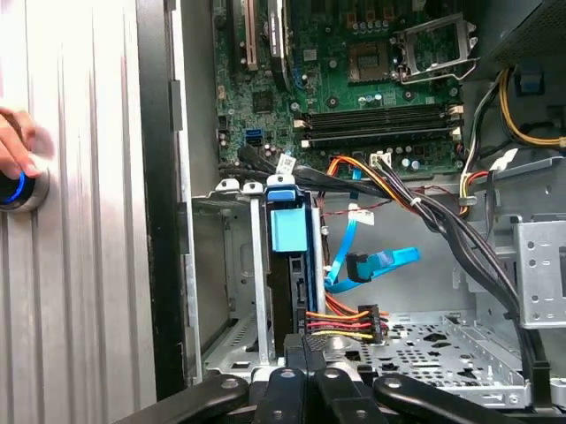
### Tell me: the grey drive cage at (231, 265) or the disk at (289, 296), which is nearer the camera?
the disk

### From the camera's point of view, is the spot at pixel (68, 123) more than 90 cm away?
no

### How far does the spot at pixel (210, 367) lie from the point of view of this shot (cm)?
approximately 22.8 cm

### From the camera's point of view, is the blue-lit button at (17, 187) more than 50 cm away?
no

